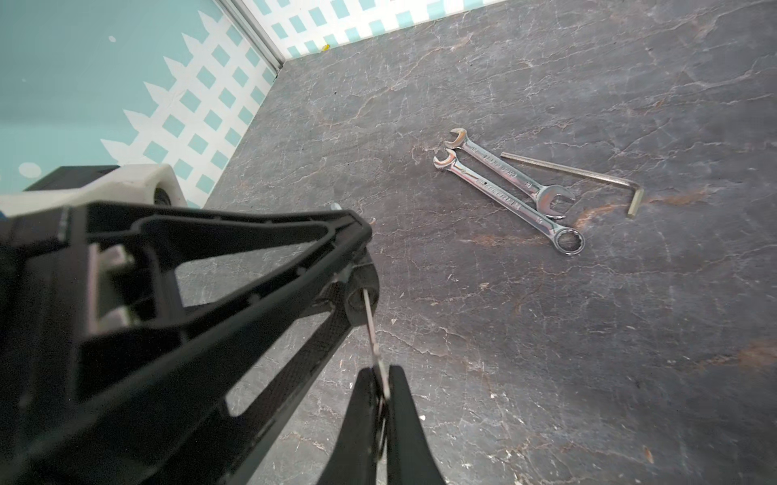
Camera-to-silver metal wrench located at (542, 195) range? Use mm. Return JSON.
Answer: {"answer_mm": 239}
